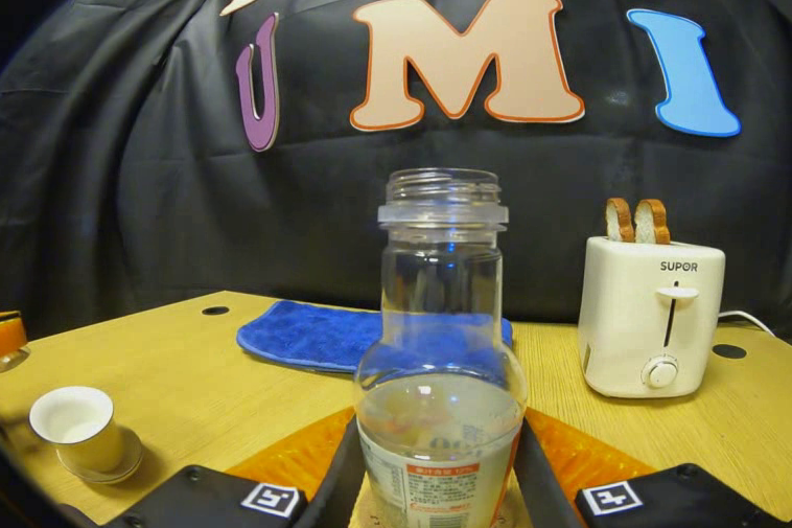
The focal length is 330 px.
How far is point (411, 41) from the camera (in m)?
0.453
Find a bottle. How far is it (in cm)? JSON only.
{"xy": [441, 392], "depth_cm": 9.1}
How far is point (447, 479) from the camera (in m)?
0.087
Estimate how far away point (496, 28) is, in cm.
41.3
